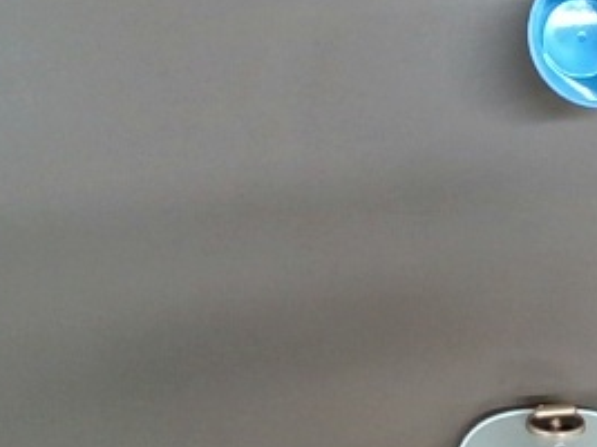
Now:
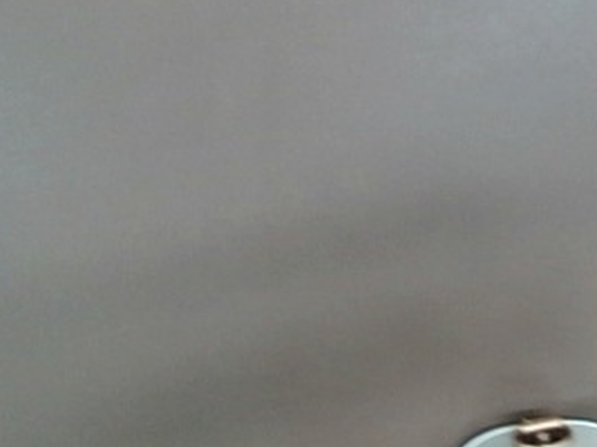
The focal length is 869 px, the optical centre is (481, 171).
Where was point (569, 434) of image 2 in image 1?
[581, 423]
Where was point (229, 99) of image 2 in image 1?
[272, 63]
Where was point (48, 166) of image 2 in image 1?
[85, 113]
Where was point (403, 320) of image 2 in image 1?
[424, 297]
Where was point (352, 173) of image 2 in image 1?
[387, 147]
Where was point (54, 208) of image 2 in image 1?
[88, 156]
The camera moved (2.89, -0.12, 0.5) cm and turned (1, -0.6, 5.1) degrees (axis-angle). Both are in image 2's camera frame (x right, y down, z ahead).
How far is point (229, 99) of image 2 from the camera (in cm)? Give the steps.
Same point in image 1: (272, 63)
Lens distortion: small
With the camera's turn undone = (272, 63) rotated by (-1, 0.6, -5.1) degrees = (274, 97)
Parallax in x = 274 - 229 = 45 px
Pixels from centre = 274 - 481 = -207 px
Depth = (focal length × move right - pixels from centre × move ahead) / parallax = (869 × 2.89 - (-207) × 0.5) / 45 = (2511.41 - (-103.5)) / 45 = 2614.91 / 45 = 58.1 cm
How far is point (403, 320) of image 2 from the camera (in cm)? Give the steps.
Same point in image 1: (424, 297)
Lens distortion: small
With the camera's turn undone = (424, 297) rotated by (-1, 0.6, -5.1) degrees = (445, 317)
Parallax in x = 445 - 403 = 42 px
Pixels from centre = 445 - 481 = -36 px
Depth = (focal length × move right - pixels from centre × move ahead) / parallax = (869 × 2.89 - (-36) × 0.5) / 42 = (2511.41 - (-18)) / 42 = 2529.41 / 42 = 60.2 cm
